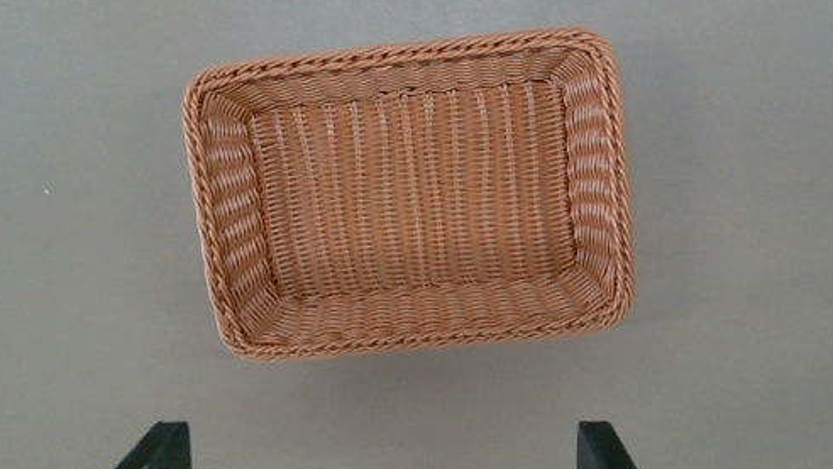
Checking: how far is the brown basket seen at (405, 55) from my camera right now?
A) 174.0 centimeters B) 50.2 centimeters C) 114.9 centimeters D) 75.9 centimeters
B
Tell me how wide the brown basket seen at (405, 55) is.
A) 85.3 centimeters B) 53.4 centimeters C) 136.4 centimeters D) 33.4 centimeters
D
